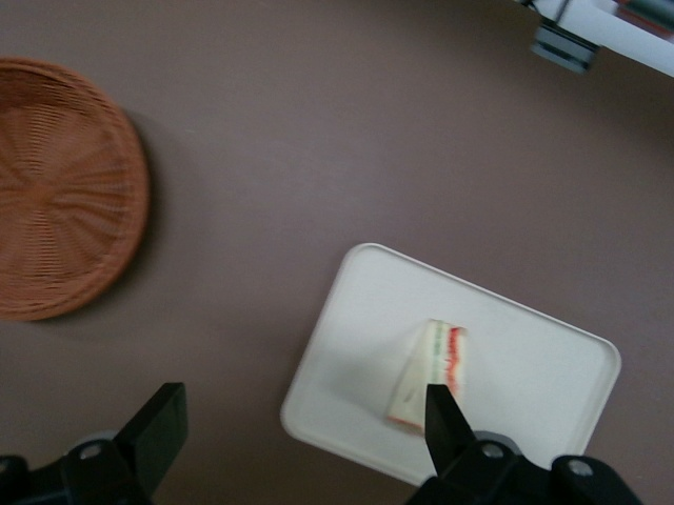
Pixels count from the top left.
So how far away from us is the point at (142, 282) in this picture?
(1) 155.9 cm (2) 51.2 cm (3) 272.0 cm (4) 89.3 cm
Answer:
(2)
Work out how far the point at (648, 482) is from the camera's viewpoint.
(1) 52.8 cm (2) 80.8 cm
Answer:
(1)
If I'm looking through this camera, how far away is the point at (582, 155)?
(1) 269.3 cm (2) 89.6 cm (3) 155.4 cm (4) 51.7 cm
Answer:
(4)
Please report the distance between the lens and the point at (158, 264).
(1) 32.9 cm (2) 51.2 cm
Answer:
(2)
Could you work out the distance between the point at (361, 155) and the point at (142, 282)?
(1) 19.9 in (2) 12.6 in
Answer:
(2)
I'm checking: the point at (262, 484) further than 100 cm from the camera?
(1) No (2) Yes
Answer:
(1)
